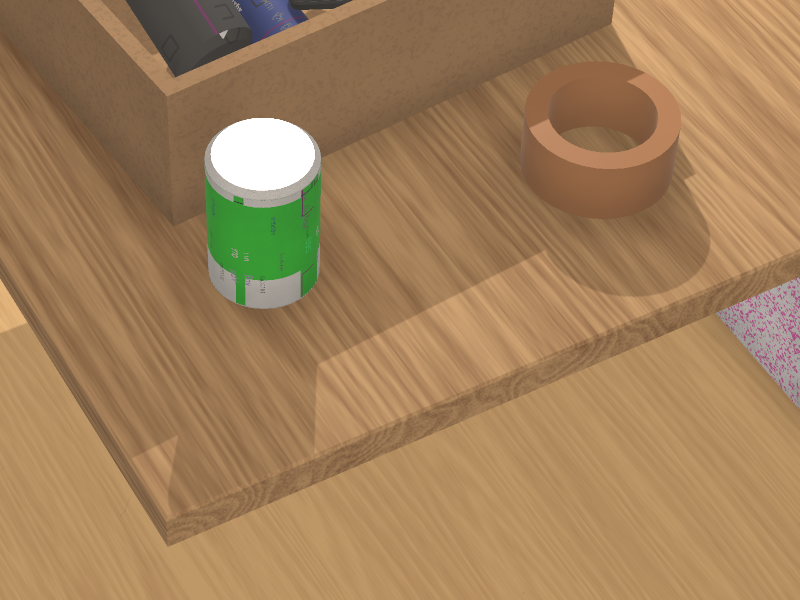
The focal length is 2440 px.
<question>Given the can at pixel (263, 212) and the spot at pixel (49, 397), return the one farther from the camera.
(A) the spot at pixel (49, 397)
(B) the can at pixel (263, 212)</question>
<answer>A</answer>
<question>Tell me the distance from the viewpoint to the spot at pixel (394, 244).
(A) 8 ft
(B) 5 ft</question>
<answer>B</answer>
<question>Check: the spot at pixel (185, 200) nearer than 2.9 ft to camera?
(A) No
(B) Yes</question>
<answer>A</answer>
